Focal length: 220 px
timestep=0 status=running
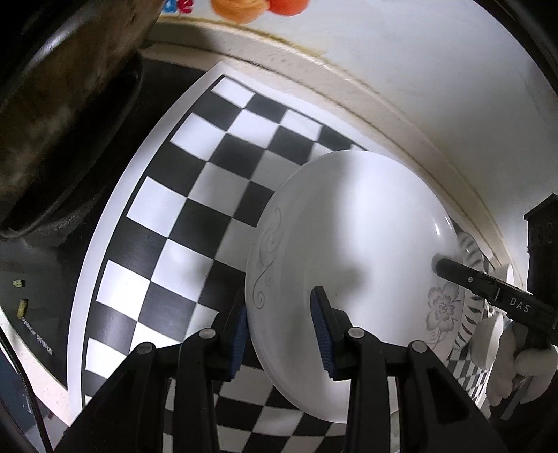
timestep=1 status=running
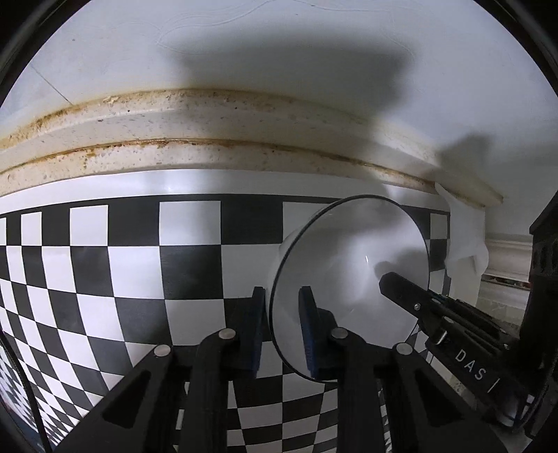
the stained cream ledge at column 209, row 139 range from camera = 5 inches
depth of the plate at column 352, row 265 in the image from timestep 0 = 7 inches
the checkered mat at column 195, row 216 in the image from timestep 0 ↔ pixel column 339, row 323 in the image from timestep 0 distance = 6 inches
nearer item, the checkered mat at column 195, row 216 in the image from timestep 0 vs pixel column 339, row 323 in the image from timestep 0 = pixel column 339, row 323 in the image from timestep 0
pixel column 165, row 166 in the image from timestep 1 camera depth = 5 inches
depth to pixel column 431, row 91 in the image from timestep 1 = 4 inches
